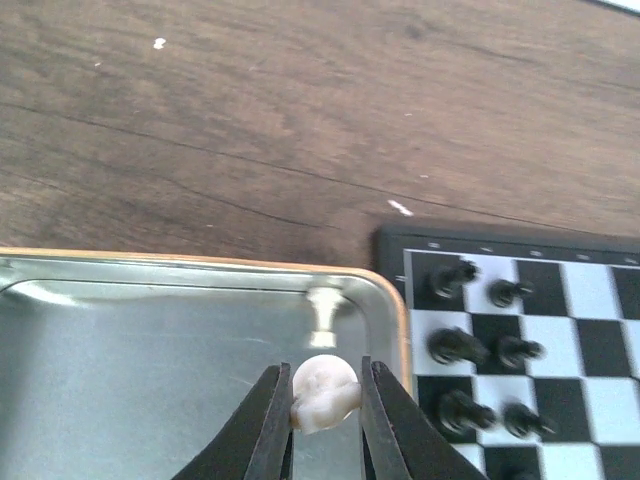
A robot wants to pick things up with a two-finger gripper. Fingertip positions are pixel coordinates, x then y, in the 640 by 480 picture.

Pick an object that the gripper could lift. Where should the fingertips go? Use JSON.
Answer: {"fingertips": [[482, 344], [546, 363]]}

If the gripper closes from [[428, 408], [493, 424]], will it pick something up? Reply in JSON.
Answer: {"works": true}

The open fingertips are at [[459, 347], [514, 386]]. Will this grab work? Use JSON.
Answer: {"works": false, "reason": "misses"}

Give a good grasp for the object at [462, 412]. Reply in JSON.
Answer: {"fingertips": [[412, 403], [510, 418]]}

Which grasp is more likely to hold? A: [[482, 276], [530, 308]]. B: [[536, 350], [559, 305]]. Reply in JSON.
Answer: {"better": "A", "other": "misses"}

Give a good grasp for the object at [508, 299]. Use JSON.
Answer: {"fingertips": [[478, 265], [534, 318]]}

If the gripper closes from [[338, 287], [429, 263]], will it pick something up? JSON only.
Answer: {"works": false, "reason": "finger_hits_object"}

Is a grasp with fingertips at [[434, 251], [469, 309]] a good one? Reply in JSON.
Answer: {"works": true}

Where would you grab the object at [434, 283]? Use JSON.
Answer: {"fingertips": [[426, 259], [471, 304]]}

